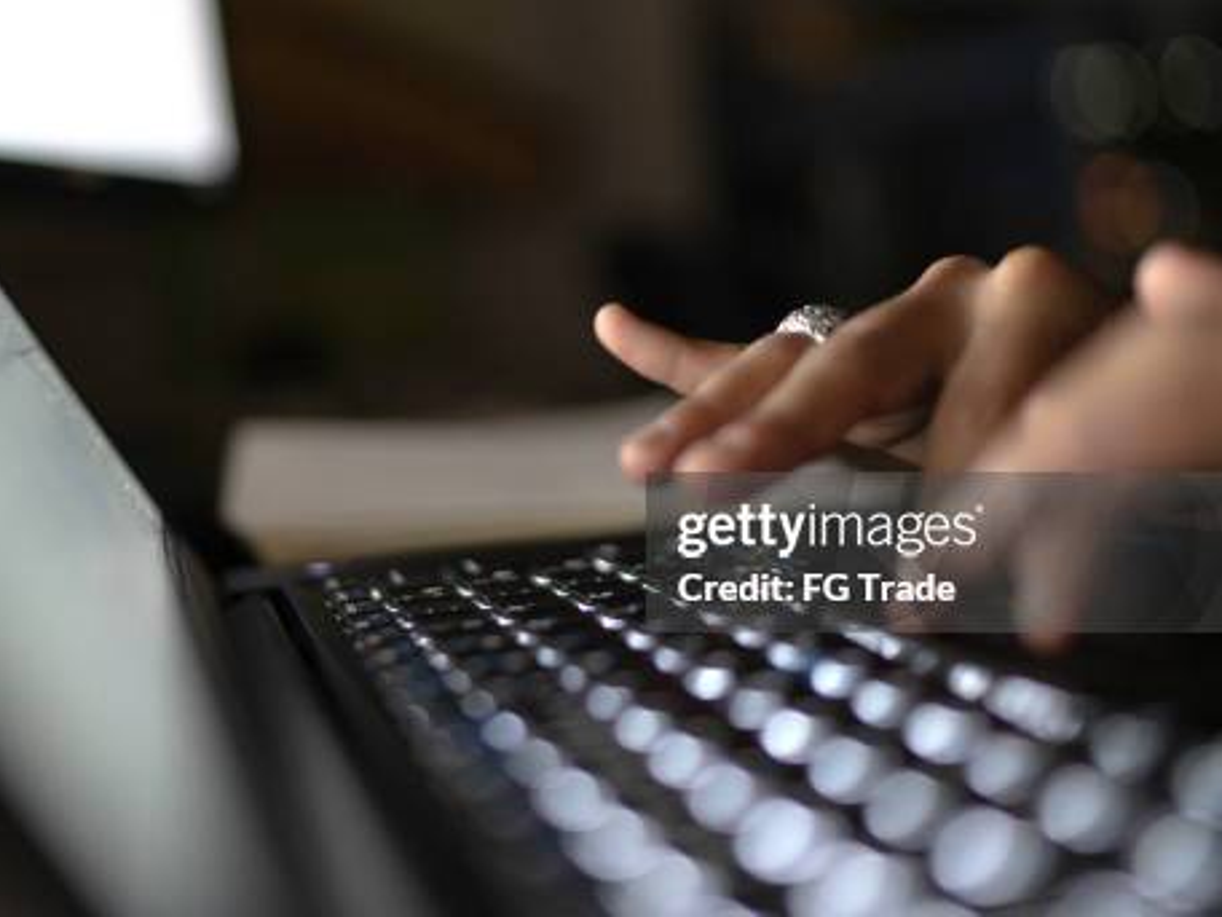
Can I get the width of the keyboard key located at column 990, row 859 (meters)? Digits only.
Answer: 0.016
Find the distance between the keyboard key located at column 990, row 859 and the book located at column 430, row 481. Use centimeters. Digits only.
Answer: 44.2
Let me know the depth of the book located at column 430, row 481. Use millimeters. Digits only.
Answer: 765
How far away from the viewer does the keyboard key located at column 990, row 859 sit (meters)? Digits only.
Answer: 0.332
